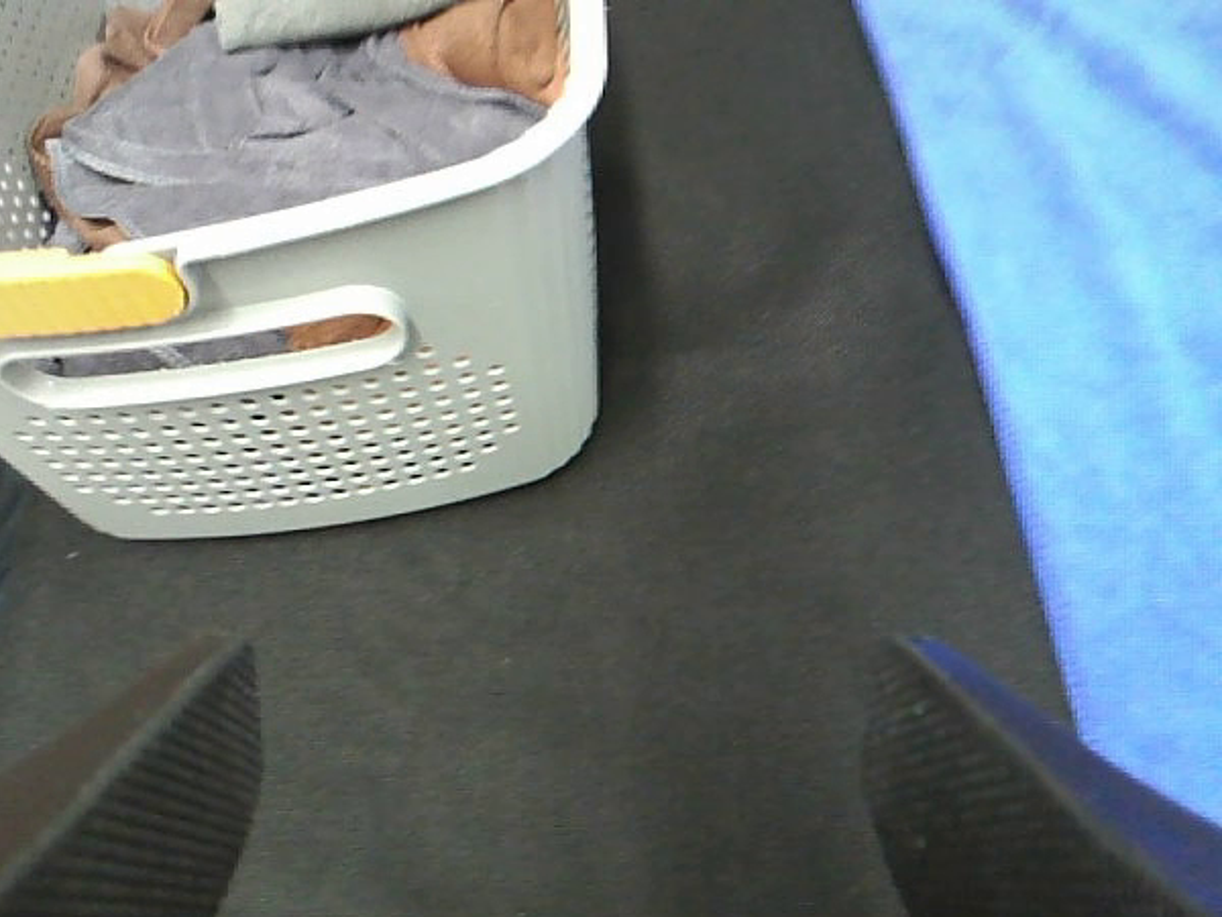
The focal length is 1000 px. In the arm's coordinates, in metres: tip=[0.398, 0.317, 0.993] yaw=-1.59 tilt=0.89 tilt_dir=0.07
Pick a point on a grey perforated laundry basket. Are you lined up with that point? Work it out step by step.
Grey perforated laundry basket: at (326, 347)
Where the gripper would land if it went straight down: (629, 915)
Offset right in the picture ≈ -0.087 m
Offset up in the picture ≈ 0.148 m
Picture right, in the arm's axes = (cos(yaw), sin(yaw)) = (cos(-1.59), sin(-1.59)) = (-0.019, -1.000)
Picture up, in the arm's axes = (-sin(yaw), cos(yaw)) = (1.000, -0.019)
Move = offset right * picture right + offset up * picture up = -0.087 * (-0.019, -1.000) + 0.148 * (1.000, -0.019) = (0.150, 0.084) m
Target = tip + move = (0.398, 0.317) + (0.150, 0.084) = (0.548, 0.401) m
Distance to move = sqrt(0.150^2 + 0.084^2) = 0.172 m
Lined up (within 0.02 m)? 0.172 >= 0.02, so no
